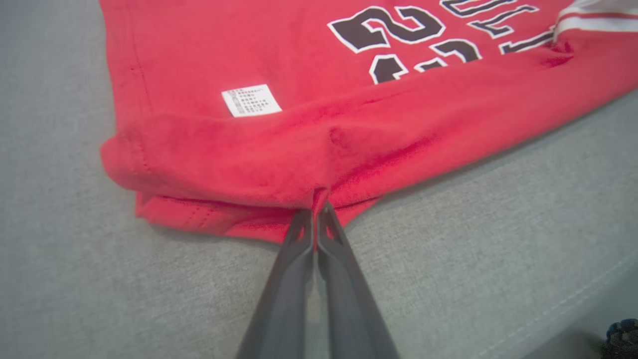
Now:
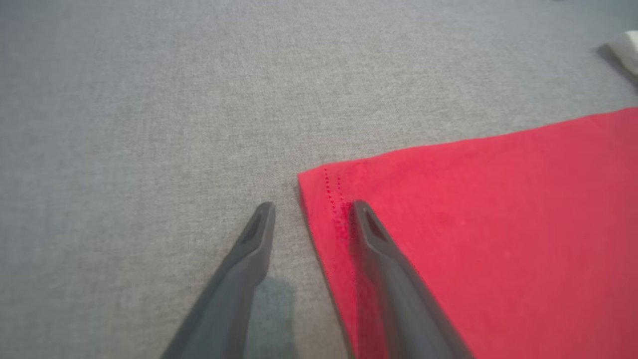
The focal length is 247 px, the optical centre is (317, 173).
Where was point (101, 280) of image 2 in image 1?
out of view
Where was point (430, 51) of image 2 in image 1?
out of view
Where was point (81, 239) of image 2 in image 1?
out of view
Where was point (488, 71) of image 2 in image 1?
out of view
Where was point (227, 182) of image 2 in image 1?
[64, 39]
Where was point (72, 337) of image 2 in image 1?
out of view
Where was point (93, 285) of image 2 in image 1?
out of view
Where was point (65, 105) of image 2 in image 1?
out of view
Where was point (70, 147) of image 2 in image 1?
out of view
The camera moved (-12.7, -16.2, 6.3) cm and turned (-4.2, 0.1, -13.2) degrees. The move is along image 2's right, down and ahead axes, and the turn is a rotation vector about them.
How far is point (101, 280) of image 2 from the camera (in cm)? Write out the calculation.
Same point in image 1: out of view, so can't triangulate
Depth by eye ≈ 8.6 cm
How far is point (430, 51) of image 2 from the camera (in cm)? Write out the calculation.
Same point in image 1: out of view, so can't triangulate
Depth by eye ≈ 15.9 cm
